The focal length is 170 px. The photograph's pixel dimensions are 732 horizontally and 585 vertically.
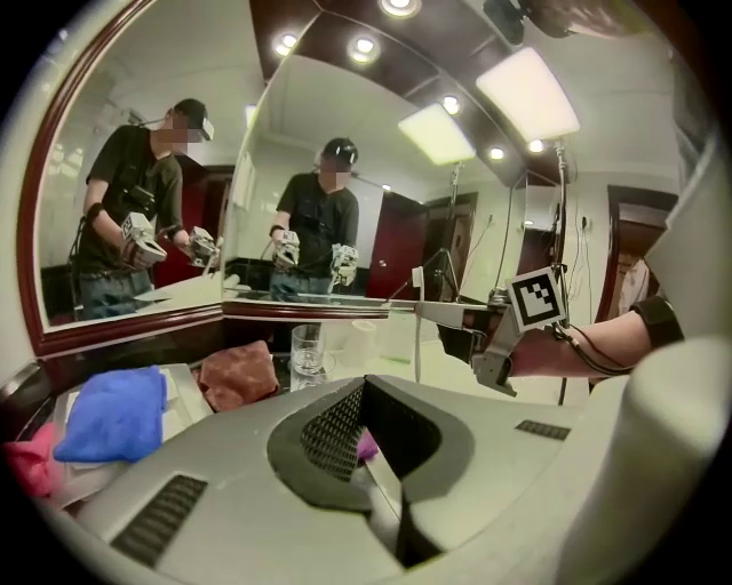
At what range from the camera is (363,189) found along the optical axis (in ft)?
6.101

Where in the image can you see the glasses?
(305, 347)

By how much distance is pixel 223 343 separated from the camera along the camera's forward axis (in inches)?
13.12

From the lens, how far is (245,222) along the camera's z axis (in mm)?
1385

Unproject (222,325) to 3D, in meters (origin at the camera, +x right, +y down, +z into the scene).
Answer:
(-0.317, 0.077, 0.325)

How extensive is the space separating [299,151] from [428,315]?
6.582 ft

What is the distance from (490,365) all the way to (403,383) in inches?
6.43

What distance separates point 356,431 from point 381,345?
0.408 m

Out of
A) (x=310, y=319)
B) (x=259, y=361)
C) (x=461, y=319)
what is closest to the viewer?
(x=461, y=319)

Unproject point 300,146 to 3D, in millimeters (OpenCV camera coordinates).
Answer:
(-627, -1477, 1393)

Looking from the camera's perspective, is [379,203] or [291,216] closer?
[291,216]

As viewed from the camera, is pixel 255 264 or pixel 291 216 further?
pixel 255 264

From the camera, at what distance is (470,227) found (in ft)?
4.954

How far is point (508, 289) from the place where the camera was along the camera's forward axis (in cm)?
16.4

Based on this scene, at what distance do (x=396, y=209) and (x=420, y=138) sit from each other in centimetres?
115.9

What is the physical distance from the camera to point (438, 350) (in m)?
0.576

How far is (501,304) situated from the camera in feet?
0.553

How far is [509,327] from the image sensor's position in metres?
0.156
